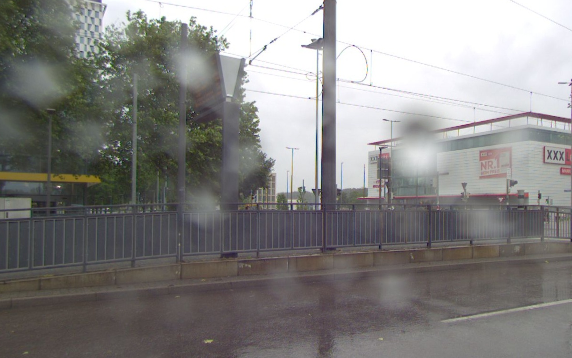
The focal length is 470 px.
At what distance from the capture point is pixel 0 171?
48.7m

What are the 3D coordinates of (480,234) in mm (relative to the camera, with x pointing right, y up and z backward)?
(4878, -1315, -11347)

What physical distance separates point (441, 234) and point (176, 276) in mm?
6272

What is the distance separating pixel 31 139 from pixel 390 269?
3807 centimetres

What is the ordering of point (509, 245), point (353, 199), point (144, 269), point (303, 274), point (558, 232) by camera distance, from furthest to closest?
1. point (558, 232)
2. point (509, 245)
3. point (353, 199)
4. point (303, 274)
5. point (144, 269)

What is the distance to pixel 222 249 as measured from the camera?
8.27 m

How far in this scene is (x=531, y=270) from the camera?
1202 cm

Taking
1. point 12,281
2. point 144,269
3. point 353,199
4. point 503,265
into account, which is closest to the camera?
point 12,281

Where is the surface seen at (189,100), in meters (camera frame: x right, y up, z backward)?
(-1.97, 1.55, -9.88)

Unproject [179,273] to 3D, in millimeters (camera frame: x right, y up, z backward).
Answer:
(-1731, -1484, -7701)

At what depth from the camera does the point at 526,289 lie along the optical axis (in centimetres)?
1210

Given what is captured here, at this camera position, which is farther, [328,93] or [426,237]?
[426,237]

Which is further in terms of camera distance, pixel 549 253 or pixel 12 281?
pixel 549 253

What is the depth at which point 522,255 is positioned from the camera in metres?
11.2

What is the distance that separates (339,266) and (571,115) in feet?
160

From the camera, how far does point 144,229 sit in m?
7.71

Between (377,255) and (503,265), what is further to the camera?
(503,265)

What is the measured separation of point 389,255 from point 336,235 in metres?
1.31

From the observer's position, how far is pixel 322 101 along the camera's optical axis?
32.2ft

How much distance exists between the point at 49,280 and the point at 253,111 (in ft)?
118

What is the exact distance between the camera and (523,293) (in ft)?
39.6

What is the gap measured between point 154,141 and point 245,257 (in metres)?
35.9

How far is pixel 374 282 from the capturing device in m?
9.58
